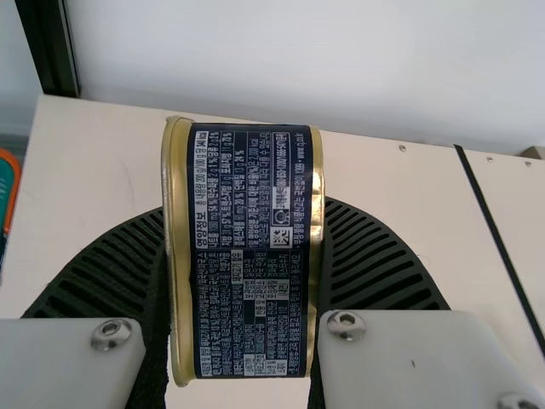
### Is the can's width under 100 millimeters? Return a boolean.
True

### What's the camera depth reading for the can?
101 millimeters.

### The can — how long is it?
82 millimeters.

